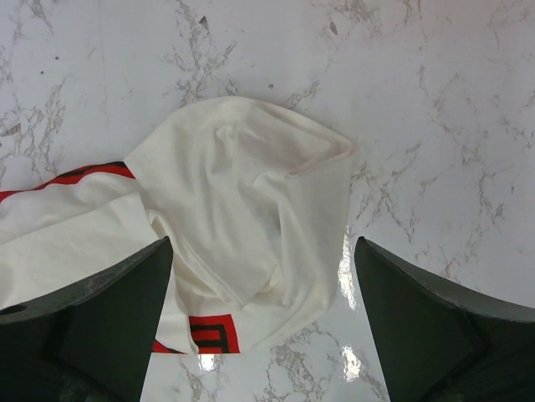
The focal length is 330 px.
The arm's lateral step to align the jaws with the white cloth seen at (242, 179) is 1.9 centimeters to the left.
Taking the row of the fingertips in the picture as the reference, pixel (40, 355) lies below it.
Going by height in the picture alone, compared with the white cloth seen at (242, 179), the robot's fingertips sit lower.
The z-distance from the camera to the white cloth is 31.0 centimeters.
